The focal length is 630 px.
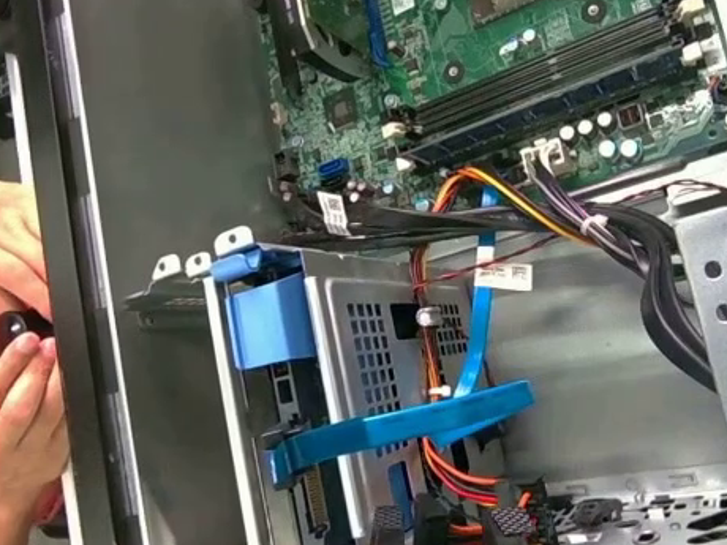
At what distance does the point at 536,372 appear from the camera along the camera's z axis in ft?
1.058

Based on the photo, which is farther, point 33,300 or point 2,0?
point 2,0

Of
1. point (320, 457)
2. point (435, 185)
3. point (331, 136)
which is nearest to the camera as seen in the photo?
point (320, 457)

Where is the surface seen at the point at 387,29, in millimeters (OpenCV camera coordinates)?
(14, -138, 358)

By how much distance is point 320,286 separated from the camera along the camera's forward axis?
0.716 ft

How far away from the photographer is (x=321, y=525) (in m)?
0.205

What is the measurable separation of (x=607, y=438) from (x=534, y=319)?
70 mm

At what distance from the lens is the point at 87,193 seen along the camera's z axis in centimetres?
24.9

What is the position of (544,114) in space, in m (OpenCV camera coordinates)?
(0.084, -0.073, 0.288)

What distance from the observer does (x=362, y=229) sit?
0.284 metres

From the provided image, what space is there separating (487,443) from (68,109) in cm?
24.0

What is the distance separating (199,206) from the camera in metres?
0.314

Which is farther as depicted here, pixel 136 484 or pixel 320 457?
pixel 136 484

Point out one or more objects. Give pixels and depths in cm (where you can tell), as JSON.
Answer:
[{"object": "flat blue cable", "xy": [400, 427]}, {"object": "black case wall", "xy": [141, 225], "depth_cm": 26.9}]

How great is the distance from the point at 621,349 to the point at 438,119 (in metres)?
0.151

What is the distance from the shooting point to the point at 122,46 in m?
0.288

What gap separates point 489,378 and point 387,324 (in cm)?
10.4

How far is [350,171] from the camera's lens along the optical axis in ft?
1.200
